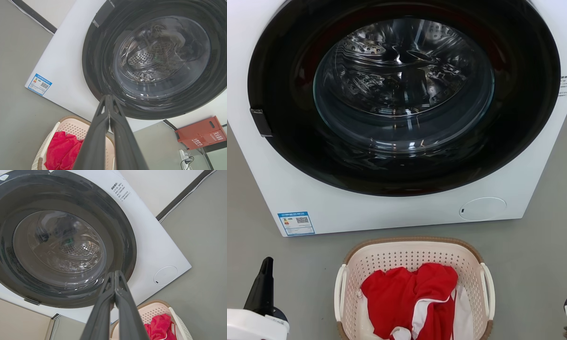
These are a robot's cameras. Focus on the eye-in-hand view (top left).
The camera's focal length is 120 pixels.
The distance from the camera to the orange box at [203, 132] is 1264 millimetres.
When the spot at [75, 129] and the spot at [73, 111] are compared by camera distance, the farther is the spot at [73, 111].
Comparing how far the spot at [146, 113] and the spot at [218, 71] are from the camera, the farther is the spot at [146, 113].
The distance between the lens and the spot at [201, 86] is 403 millimetres.
